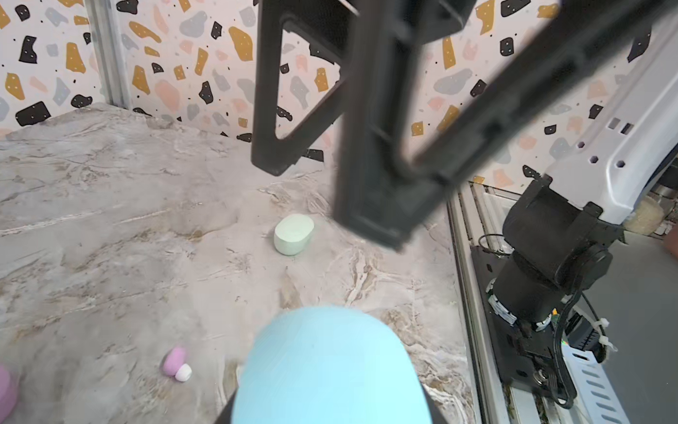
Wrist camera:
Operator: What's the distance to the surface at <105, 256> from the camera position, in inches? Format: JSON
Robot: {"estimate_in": 13.6}
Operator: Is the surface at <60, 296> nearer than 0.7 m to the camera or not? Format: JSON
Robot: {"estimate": true}
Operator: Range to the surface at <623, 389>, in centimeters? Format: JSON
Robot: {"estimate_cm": 34.5}
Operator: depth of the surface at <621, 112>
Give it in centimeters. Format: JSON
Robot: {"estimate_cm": 27.7}
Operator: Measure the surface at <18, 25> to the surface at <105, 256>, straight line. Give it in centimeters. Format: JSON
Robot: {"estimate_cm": 43.8}
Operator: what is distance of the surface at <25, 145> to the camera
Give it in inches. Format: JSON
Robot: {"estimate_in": 18.8}
